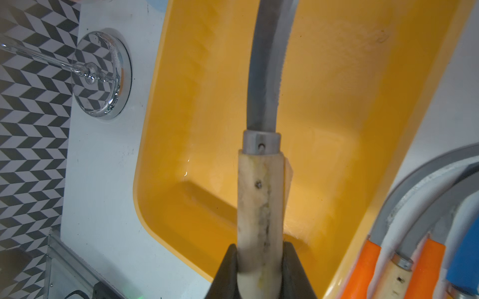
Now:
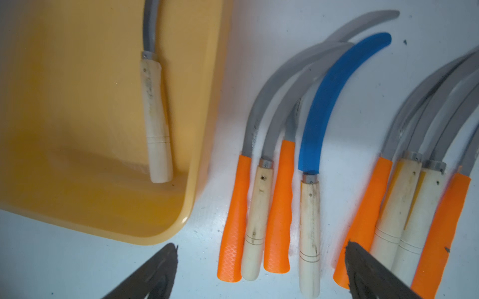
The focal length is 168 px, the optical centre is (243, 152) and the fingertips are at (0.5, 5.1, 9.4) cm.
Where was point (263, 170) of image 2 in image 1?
[401, 271]
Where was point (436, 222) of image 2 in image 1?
out of view
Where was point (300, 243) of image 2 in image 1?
out of view
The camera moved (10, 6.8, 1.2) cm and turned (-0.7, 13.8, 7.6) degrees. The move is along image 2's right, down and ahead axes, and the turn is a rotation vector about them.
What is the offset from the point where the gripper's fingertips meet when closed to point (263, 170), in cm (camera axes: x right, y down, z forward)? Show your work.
Match in image 1: (401, 271)
Lens distortion: small
Without the rotation = (401, 271) rotated by (0.7, -13.8, -7.6) degrees = (348, 232)
Disparity in x = 348 - 263 = 85 px
Pixels from centre = 348 - 243 = 105 px
Depth = (focal length · move right - pixels from centre · move ahead) / disparity = (168 · 10 - 105 · 1.2) / 85 = (1680 - 126) / 85 = 1554 / 85 = 18.3 cm
Right of the camera = (x - centre x) · depth / focal length = (263 - 243) · 18.3 / 168 = 2.2 cm
Down from the camera = (y - centre y) · depth / focal length = (170 - 152) · 18.3 / 168 = 2.0 cm
From the fingertips = (right, down, depth) - fingertips = (2.2, 2.0, 18.3) - (0.5, 5.1, 9.4) = (1.7, -3.1, 8.9) cm
Between the fingers? no
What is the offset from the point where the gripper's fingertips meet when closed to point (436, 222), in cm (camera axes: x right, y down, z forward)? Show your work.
Match in image 1: out of view, so can't triangulate
Estimated depth ≈ 17.9 cm
Right of the camera ≈ 20.6 cm
Down from the camera ≈ 7.0 cm
From the fingertips = (right, down, depth) - fingertips = (20.6, 7.0, 17.9) - (0.5, 5.1, 9.4) = (20.1, 1.9, 8.5) cm
Between the fingers? no
